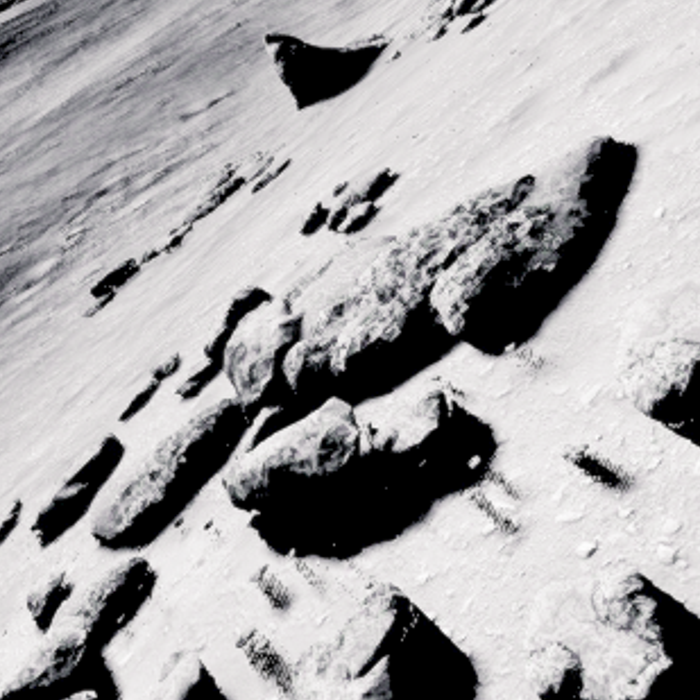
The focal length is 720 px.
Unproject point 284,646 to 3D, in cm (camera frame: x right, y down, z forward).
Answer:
(-39, 157, 422)

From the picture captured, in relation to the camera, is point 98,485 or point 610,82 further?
point 98,485

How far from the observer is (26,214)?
25.0 meters

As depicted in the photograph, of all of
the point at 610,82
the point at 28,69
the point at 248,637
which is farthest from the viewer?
the point at 28,69

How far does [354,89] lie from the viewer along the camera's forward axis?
17231 mm

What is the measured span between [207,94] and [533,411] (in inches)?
1001

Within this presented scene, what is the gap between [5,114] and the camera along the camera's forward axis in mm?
39192

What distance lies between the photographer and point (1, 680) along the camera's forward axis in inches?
239

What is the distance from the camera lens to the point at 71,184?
25261 millimetres

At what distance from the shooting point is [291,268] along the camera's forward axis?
982cm

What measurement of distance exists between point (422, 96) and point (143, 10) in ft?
156

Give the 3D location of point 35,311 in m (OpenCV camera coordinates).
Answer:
(-8.70, -1.07, 19.03)

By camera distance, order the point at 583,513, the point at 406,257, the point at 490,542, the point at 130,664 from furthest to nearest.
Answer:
the point at 406,257 → the point at 130,664 → the point at 490,542 → the point at 583,513

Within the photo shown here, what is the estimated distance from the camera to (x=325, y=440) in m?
4.62

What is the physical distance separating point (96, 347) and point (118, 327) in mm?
614

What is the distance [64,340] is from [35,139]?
63.4 feet

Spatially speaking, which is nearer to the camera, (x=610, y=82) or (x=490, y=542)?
(x=490, y=542)

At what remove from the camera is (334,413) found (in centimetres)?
486

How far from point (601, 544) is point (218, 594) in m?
2.76

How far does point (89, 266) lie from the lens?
19423mm

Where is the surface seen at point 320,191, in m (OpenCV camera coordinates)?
(-0.53, -2.72, 12.05)

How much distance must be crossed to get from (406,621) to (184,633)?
1.98m

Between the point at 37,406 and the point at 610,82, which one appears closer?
the point at 610,82
